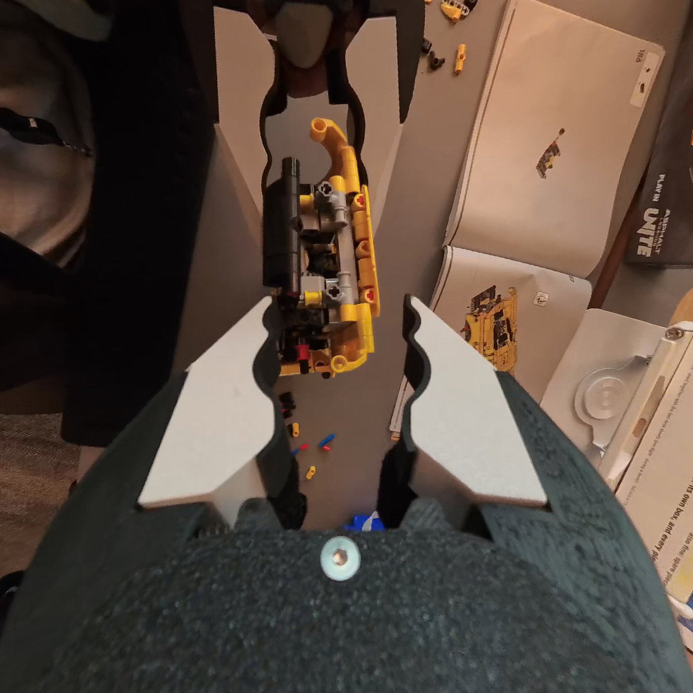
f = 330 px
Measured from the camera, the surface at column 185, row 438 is 7 centimetres away.
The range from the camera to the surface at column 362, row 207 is 16 centimetres.
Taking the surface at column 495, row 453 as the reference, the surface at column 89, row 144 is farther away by 28 centimetres.
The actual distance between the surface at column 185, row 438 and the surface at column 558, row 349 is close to 47 centimetres.
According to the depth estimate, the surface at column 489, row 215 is 37 centimetres from the camera.
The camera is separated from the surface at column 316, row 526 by 48 centimetres.
